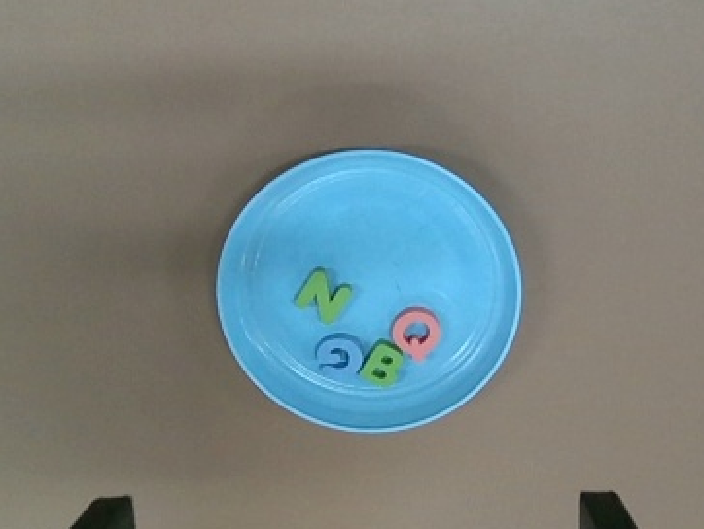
Say the depth of the surface at <193, 183>. In m, please. No need to be exact. Leave out the unit.

0.50

how far away is the surface at <8, 232> from the camera in this shot
In m, please. No need to be exact. Leave out the unit.

0.52

Find the distance between the surface at <566, 411> and the camera. In m, please. No need to be exact. Leave out the unit.

0.54

